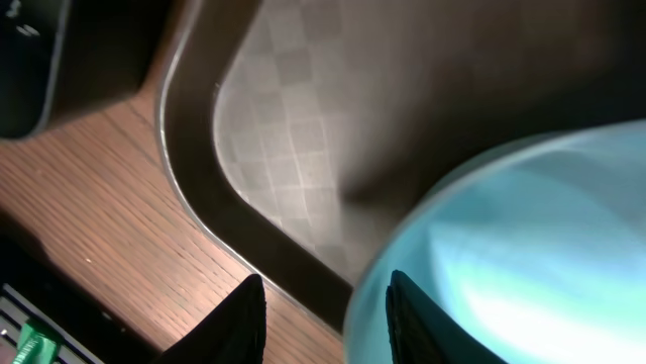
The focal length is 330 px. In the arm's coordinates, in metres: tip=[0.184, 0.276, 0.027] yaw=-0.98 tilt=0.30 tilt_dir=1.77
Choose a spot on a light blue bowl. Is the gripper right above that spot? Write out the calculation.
Light blue bowl: at (519, 244)
Spot straight below the gripper: (346, 239)
Error right in the picture ≈ 0.058 m
Error up in the picture ≈ 0.011 m
Picture right, in the arm's axes = (cos(yaw), sin(yaw)) = (cos(-0.98), sin(-0.98)) = (0.557, -0.830)
Picture up, in the arm's axes = (-sin(yaw), cos(yaw)) = (0.830, 0.557)
Move = error right × picture right + error up × picture up = 0.058 × (0.557, -0.830) + 0.011 × (0.830, 0.557) = (0.041, -0.042) m
New position = tip + move = (0.184, 0.276) + (0.041, -0.042) = (0.225, 0.234) m
Length of the move = √(0.041² + (-0.042)²) = 0.059 m
Lined up (within 0.02 m)? 0.059 ≥ 0.02, so no
